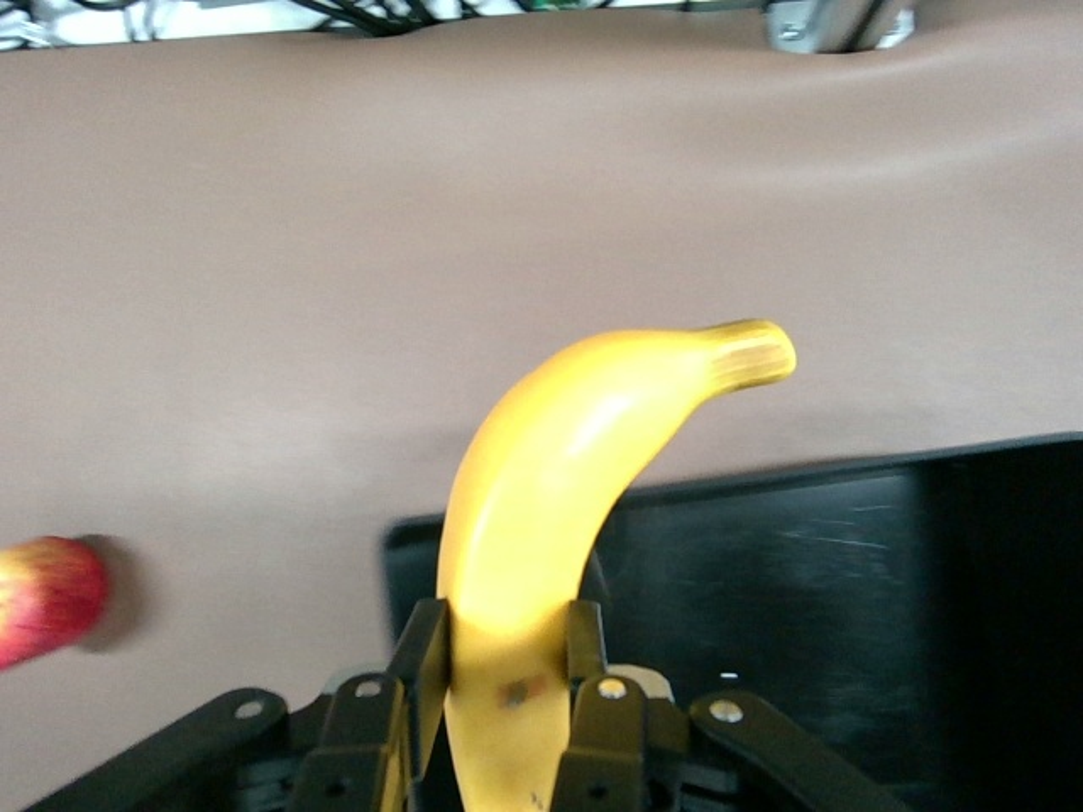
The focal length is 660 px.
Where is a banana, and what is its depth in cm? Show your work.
Position in the image: (577, 430)
Edges: (449, 732), (674, 329)
Span in the image = sqrt((674 - 449)^2 + (732 - 329)^2) = 462 px
Real span: about 11.3 cm
Distance from the camera = focal length * real span / span in the image = 660 * 11.3 / 462 = 16.1 cm
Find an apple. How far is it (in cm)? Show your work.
Position in the image: (54, 579)
Edges: (54, 537), (54, 648)
Span in the image = 648 - 537 = 111 px
Real span: about 6.4 cm
Distance from the camera = focal length * real span / span in the image = 660 * 6.4 / 111 = 38.1 cm
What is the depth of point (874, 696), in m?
0.36
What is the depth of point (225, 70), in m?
0.43
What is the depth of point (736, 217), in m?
0.40
